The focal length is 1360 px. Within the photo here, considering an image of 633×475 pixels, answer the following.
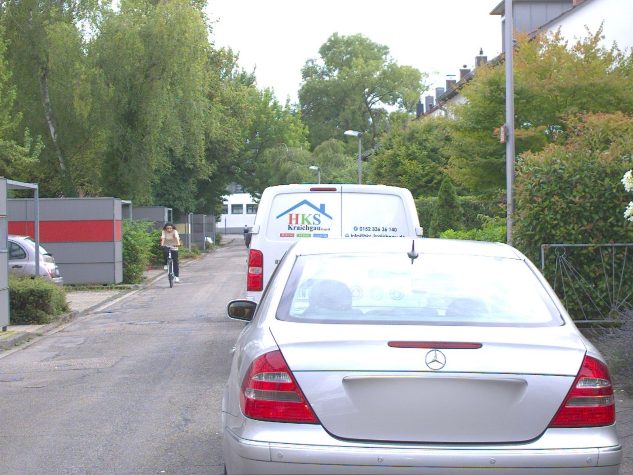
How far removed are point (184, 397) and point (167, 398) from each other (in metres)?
0.15

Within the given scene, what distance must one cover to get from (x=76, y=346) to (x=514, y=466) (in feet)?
43.7

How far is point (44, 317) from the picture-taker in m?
22.3

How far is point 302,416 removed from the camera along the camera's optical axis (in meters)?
5.46

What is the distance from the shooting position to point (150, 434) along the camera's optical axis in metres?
9.89

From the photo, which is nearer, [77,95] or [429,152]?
[429,152]

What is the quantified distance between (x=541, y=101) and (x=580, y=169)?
14.7ft

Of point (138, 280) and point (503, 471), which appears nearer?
point (503, 471)

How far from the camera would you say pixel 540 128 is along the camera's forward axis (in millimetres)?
19739

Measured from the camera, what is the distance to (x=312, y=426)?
546 cm

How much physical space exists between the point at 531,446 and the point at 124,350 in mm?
11925

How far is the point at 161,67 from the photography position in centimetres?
4902

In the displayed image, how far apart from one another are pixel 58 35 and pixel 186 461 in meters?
42.0

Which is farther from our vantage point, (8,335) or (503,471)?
(8,335)

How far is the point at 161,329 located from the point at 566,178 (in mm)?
7458

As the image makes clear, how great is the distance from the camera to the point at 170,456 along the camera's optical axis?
8989 mm

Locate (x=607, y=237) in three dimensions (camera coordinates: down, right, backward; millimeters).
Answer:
(2, 3222, -15023)

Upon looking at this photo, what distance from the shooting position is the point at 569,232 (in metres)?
15.0

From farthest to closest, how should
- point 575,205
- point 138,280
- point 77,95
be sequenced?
point 77,95 > point 138,280 > point 575,205

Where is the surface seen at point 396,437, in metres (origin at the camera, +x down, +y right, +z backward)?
(0.81, 0.33, -5.57)

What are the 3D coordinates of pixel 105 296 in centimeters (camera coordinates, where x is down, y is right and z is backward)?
(134, -481, -3091)

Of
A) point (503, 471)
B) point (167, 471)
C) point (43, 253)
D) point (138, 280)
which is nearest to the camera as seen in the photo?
point (503, 471)

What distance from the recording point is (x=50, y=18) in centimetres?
5082
